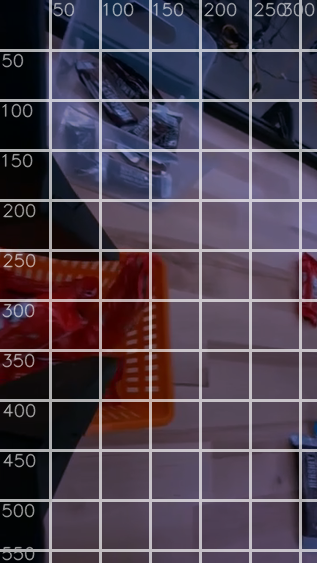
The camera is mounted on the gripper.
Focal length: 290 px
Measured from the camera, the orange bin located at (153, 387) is 7.6 inches away.
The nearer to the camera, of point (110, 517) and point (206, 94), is point (110, 517).
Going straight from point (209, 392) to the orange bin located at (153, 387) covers 3.4 inches.
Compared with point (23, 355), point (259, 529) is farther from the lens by 2.5 inches.
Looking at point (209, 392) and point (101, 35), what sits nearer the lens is point (209, 392).
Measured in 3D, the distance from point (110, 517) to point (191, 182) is 10.7 inches.
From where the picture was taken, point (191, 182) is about 10.5 inches away.
